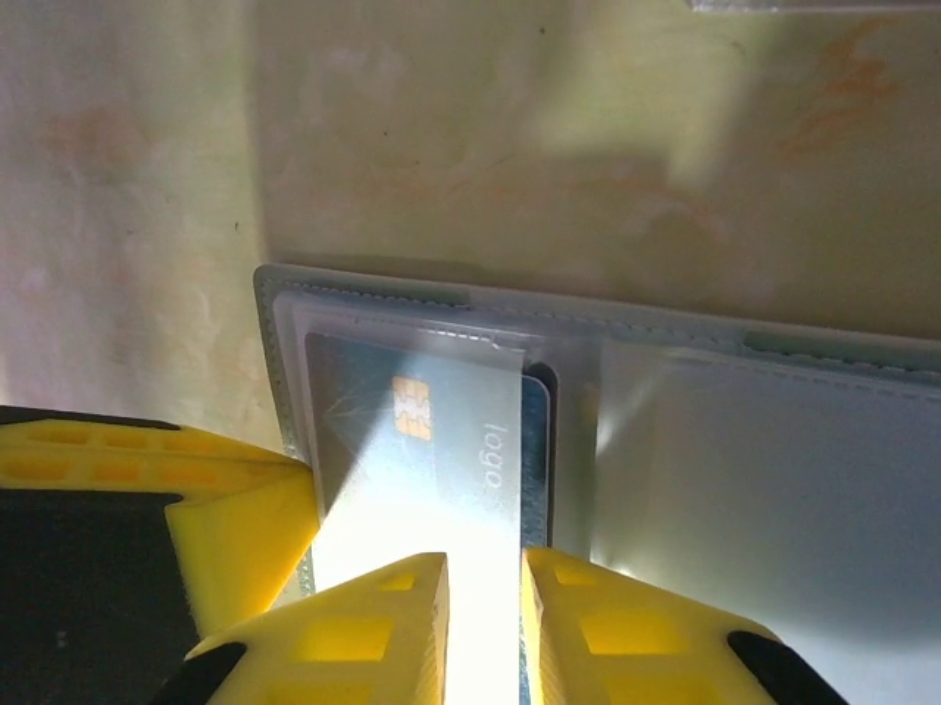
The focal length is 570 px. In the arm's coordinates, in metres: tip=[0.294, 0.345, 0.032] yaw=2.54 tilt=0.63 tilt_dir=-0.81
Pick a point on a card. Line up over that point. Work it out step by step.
Card: at (441, 441)
Where the gripper would land: (525, 538)
Gap right in the picture: about -0.018 m
Gap up in the picture: about 0.016 m
Picture right, in the arm's axes = (cos(yaw), sin(yaw)) = (cos(2.54), sin(2.54)) = (-0.824, 0.566)
Picture up, in the arm's axes = (-sin(yaw), cos(yaw)) = (-0.566, -0.824)
Move = gap right * picture right + gap up * picture up = -0.018 * (-0.824, 0.566) + 0.016 * (-0.566, -0.824) = (0.006, -0.023) m
New position = tip + move = (0.294, 0.345) + (0.006, -0.023) = (0.300, 0.322) m
Distance to move = sqrt(0.006^2 + (-0.023)^2) = 0.024 m
Lined up already (within 0.02 m)? 0.024 >= 0.02, so no
